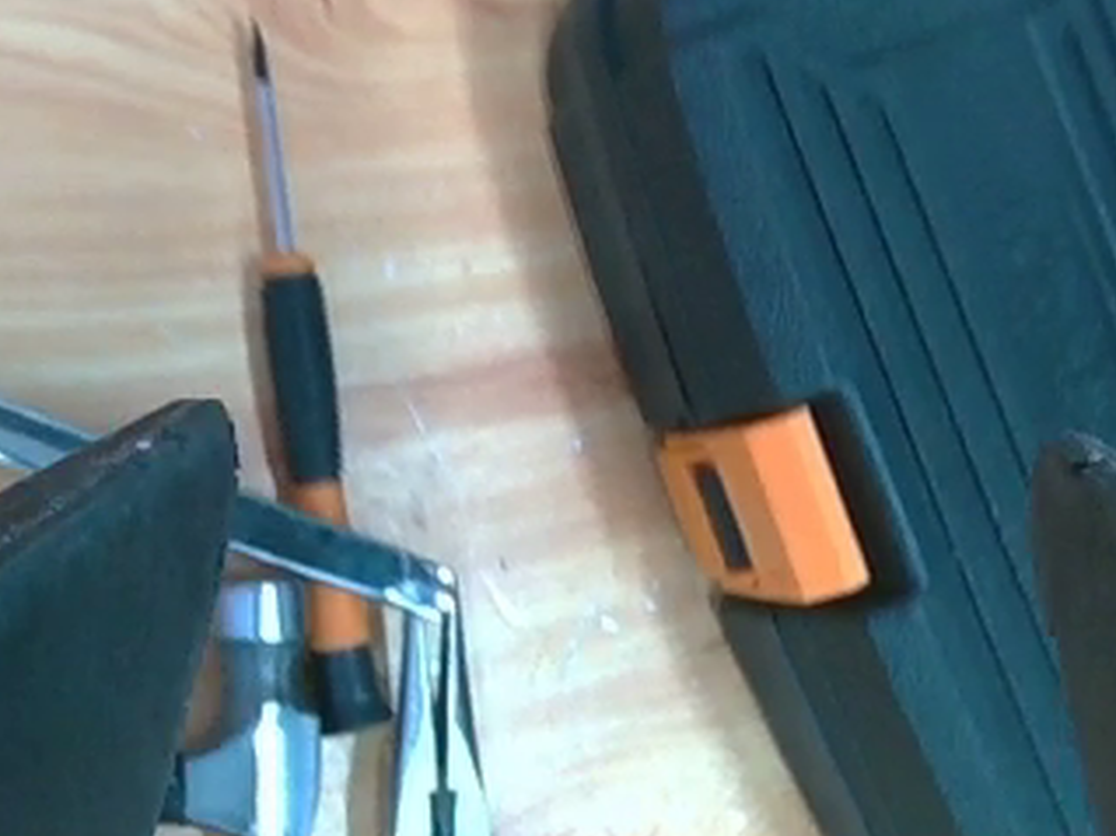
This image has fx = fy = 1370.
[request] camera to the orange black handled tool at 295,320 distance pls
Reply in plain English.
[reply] It's roughly 27.0 centimetres from the lens.
